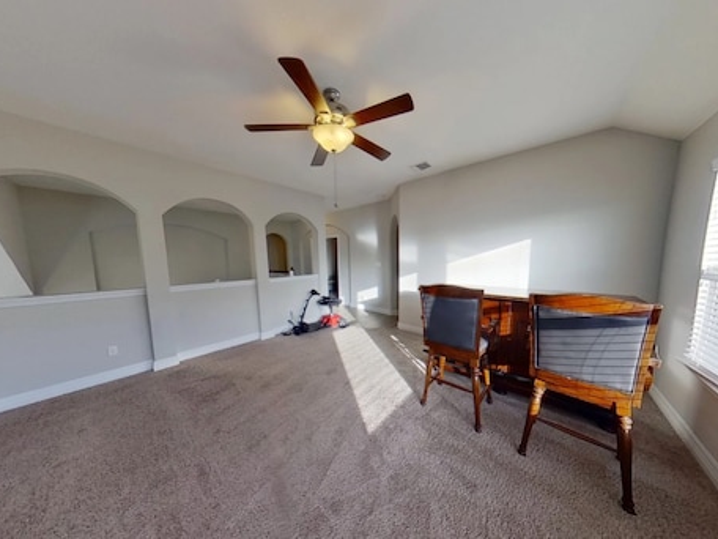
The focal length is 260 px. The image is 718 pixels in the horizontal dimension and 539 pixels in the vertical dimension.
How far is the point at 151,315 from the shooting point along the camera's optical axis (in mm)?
3132

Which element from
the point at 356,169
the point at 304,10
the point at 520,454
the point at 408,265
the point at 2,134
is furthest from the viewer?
the point at 408,265

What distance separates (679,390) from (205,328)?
479 cm

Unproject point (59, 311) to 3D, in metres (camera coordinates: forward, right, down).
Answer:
(2.66, -2.84, 0.40)

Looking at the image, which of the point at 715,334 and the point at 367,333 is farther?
the point at 367,333

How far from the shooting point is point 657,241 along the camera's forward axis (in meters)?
2.42

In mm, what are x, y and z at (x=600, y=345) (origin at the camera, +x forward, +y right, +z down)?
(1360, 1310, 410)

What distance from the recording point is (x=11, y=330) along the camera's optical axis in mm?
2474

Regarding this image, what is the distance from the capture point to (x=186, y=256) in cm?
572

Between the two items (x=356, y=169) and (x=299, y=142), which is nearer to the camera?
(x=299, y=142)

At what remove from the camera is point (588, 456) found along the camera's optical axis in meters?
1.64

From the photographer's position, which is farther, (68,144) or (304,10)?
(68,144)

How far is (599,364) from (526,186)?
8.06ft

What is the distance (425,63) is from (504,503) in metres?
2.63

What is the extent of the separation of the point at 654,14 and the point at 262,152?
3.11 m

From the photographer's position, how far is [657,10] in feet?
4.17

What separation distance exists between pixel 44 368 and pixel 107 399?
0.68 metres

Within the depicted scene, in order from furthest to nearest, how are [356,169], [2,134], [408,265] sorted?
[408,265] → [356,169] → [2,134]

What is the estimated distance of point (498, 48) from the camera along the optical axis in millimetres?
1572

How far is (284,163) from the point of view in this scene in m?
3.35

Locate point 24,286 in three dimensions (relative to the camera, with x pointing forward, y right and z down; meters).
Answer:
(3.88, -4.59, 0.23)

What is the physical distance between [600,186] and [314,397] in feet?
11.8

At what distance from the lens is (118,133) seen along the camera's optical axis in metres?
2.61
